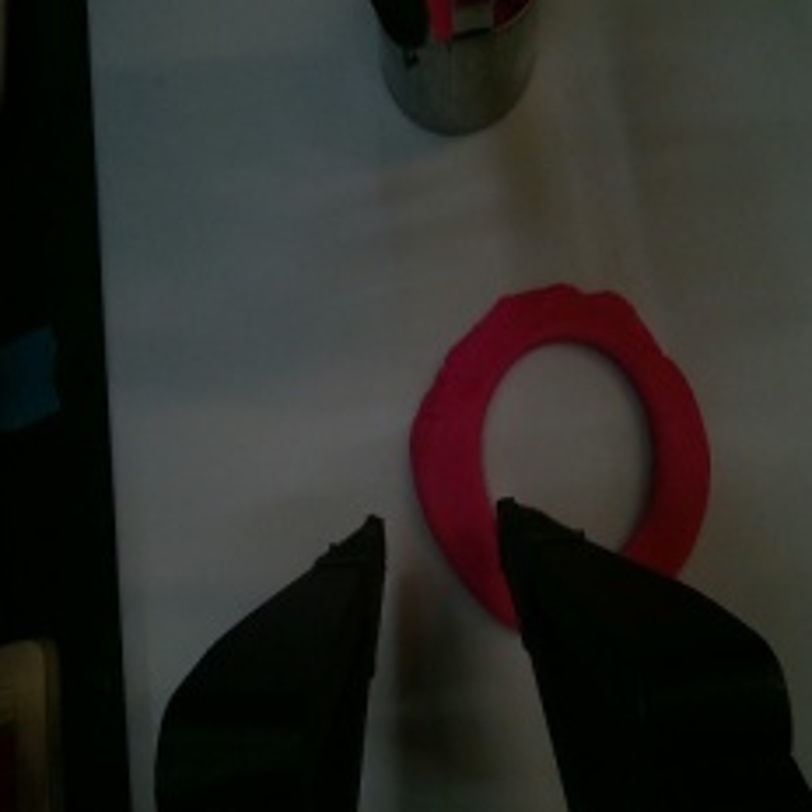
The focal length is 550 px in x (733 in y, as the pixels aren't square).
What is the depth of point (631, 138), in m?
0.198
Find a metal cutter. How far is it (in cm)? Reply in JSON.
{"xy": [467, 50], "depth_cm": 17.5}
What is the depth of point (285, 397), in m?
0.189
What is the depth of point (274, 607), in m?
0.096
